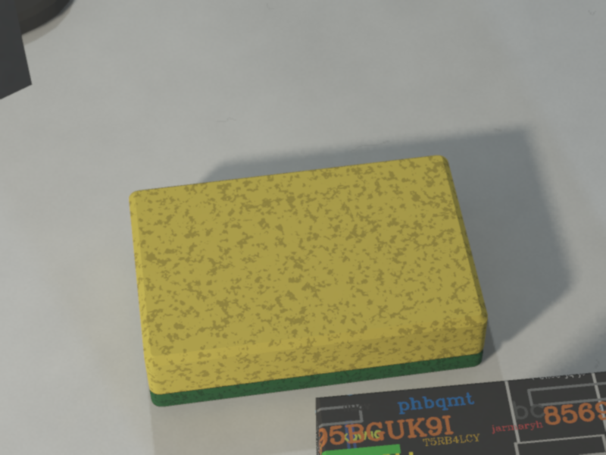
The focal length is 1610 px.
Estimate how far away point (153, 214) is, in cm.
46.8
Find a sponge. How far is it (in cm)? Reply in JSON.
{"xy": [304, 280], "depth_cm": 45.3}
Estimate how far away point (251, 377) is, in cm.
45.0
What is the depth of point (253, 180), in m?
0.476
